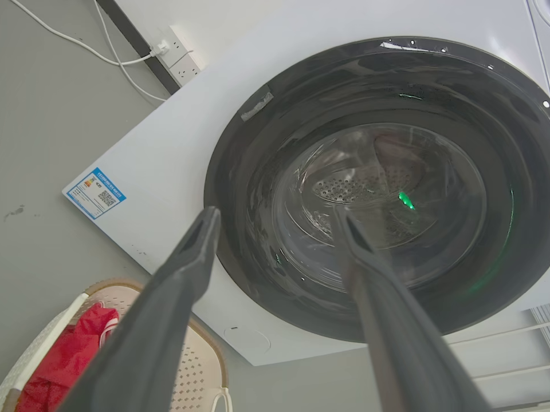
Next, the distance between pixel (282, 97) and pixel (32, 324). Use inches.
I'd say 20.1 in.

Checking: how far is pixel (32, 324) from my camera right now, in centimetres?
It's about 43.7 cm away.

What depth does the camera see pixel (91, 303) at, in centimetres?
42.2 cm.

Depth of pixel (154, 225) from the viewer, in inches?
Around 21.0 in.

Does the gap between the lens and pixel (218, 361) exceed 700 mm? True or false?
false

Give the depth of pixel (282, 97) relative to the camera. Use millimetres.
Estimated at 326 mm.

